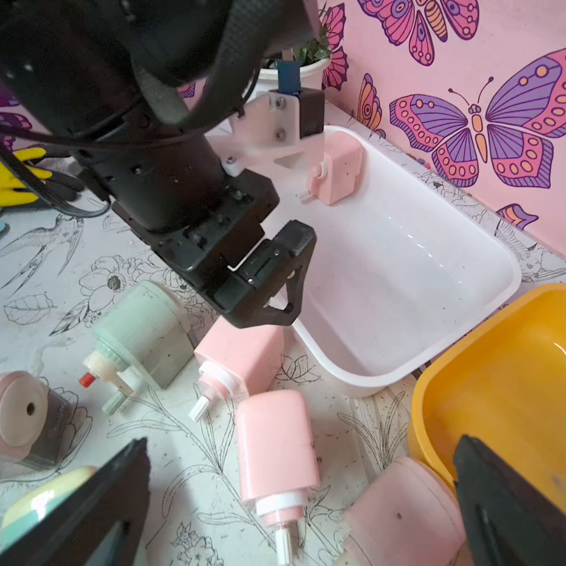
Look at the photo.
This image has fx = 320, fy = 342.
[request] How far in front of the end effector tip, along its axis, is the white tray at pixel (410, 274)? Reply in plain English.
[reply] Roughly 31.3 cm.
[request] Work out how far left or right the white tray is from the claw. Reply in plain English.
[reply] Looks like 13.6 cm to the right.
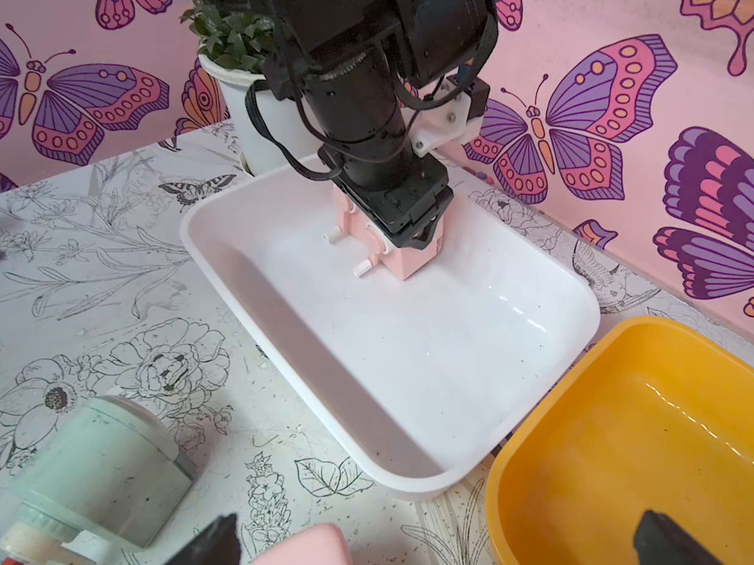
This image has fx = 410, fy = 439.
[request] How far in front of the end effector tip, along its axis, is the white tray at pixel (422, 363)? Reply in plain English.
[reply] Roughly 26.8 cm.
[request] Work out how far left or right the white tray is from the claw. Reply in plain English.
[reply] Looks like 1.9 cm to the left.
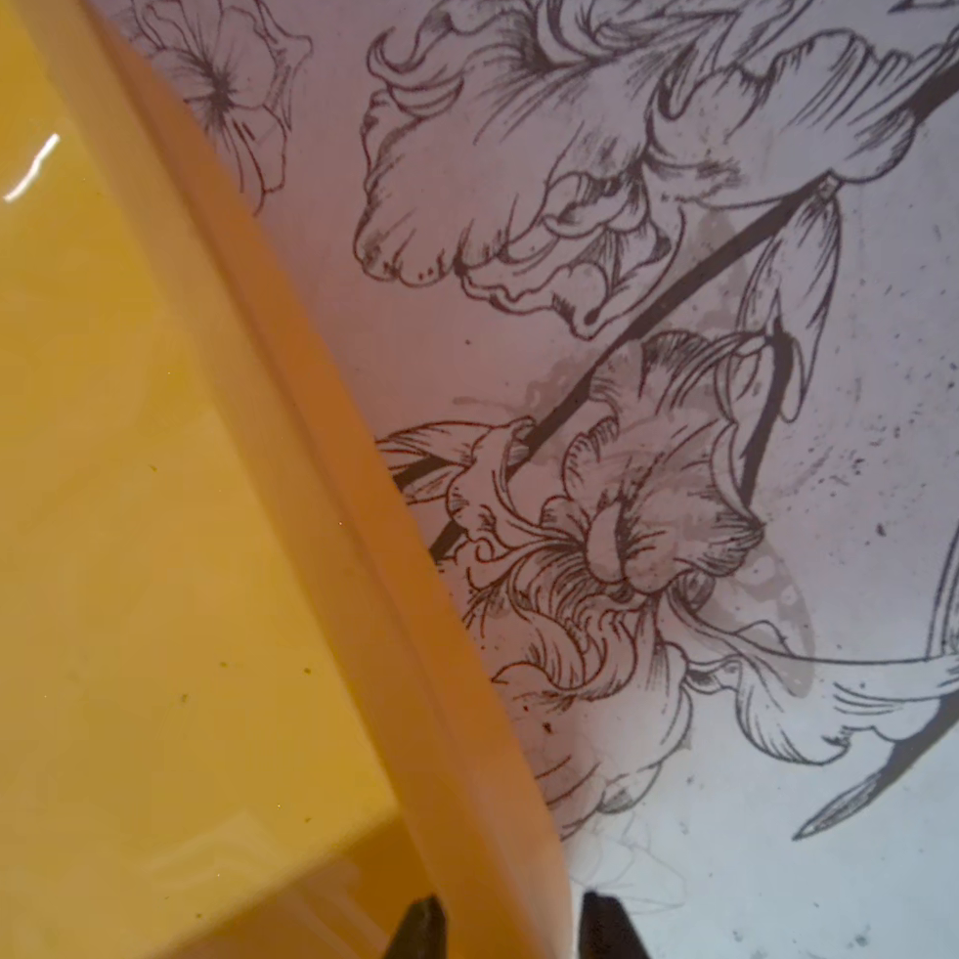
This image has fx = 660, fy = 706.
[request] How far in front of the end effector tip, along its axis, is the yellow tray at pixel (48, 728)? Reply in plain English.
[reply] Roughly 6.8 cm.
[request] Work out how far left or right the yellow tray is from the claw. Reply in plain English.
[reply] Looks like 11.8 cm to the left.
